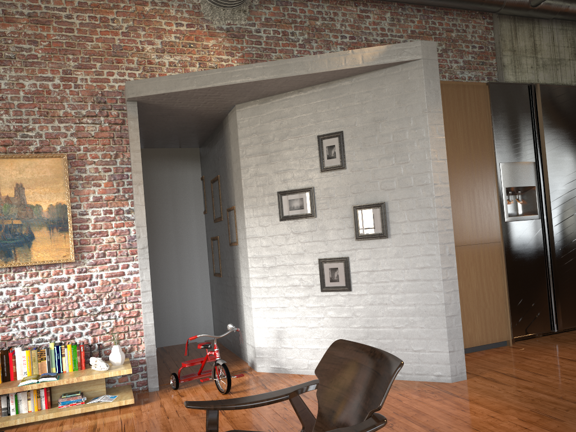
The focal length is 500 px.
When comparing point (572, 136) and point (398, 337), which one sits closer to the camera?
point (398, 337)

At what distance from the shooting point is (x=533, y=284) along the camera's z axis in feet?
19.0

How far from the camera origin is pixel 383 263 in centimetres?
476

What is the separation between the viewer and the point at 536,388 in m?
4.13

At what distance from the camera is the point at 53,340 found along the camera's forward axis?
15.9 feet

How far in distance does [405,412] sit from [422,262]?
4.53ft

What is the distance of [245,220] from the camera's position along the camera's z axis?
18.0 feet

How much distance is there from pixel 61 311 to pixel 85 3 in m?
3.13

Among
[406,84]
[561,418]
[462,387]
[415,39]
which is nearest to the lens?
[561,418]

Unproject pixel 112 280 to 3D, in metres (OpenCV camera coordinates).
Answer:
(-1.78, 0.49, 5.06)

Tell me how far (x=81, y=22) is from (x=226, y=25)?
59.9 inches

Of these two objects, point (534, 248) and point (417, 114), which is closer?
point (417, 114)

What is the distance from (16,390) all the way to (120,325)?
110 cm

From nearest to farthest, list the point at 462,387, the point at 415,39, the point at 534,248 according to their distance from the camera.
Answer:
1. the point at 462,387
2. the point at 534,248
3. the point at 415,39

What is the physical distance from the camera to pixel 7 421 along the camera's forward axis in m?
4.18

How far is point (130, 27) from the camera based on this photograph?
5248 millimetres

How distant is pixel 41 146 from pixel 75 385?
2.32 m

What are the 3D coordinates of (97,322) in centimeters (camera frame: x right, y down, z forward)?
(-191, 91, 500)

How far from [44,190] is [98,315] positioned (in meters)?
1.33

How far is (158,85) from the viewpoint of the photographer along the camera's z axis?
16.2 ft

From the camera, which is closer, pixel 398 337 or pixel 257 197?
pixel 398 337

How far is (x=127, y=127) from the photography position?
5.19 meters

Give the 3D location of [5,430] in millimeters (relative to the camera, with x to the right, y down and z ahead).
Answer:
(-2375, 1672, 4198)
